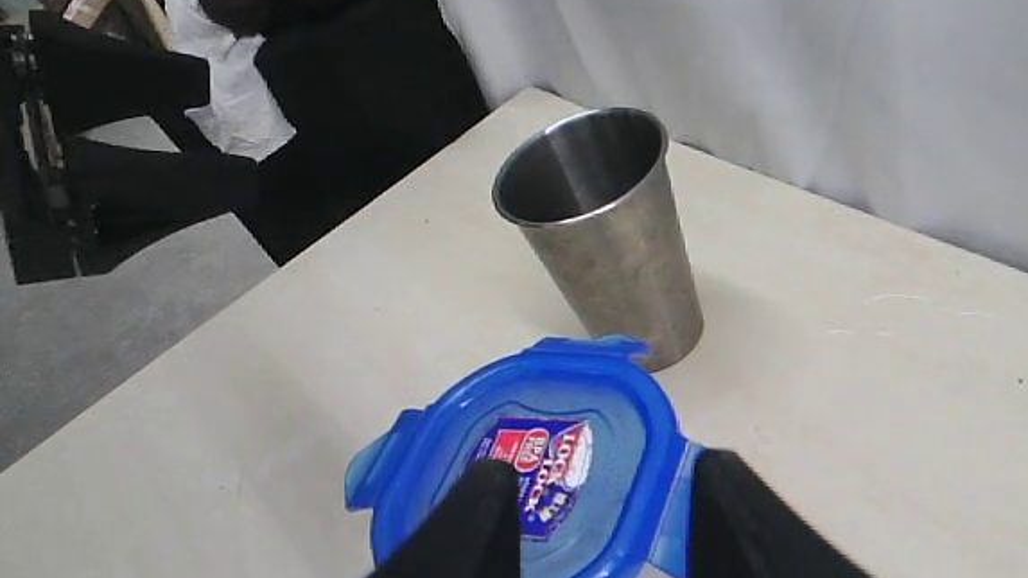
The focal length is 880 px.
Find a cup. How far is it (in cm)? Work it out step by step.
Location: (587, 194)
Edges: (550, 128), (703, 332)
Size in pixels = √((703 − 550)² + (332 − 128)²) = 255 px
True size ≈ 14.0 cm
Distance from the camera = focal length × true size / size in pixels = 880 × 14.0 / 255 = 48.3 cm
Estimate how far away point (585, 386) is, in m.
0.246
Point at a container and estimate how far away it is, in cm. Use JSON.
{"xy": [567, 410], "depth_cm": 24.1}
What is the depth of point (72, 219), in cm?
28.7
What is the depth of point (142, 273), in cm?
258.7
